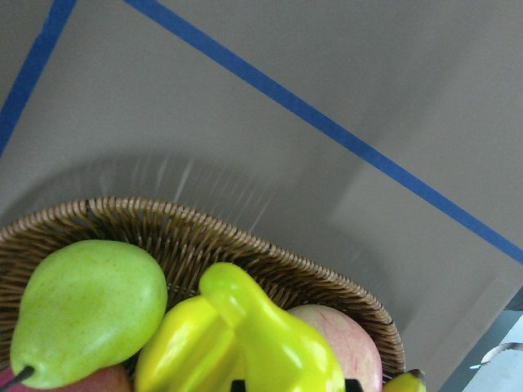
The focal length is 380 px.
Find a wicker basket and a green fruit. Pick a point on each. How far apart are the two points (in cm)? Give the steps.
Wicker basket: at (188, 240), depth ~ 24.4 cm
Green fruit: at (93, 304), depth ~ 19.3 cm
Difference in the image plane ~ 4.7 cm
Depth difference = 24.4 - 19.3 = 5.1 cm
Straight-line distance = sqrt(difference in the image plane**2 + depth difference**2) = sqrt(4.7**2 + 5.1**2) = 6.9 cm
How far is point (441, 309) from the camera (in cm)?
31.8
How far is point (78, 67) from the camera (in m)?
0.215
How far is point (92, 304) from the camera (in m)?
0.193
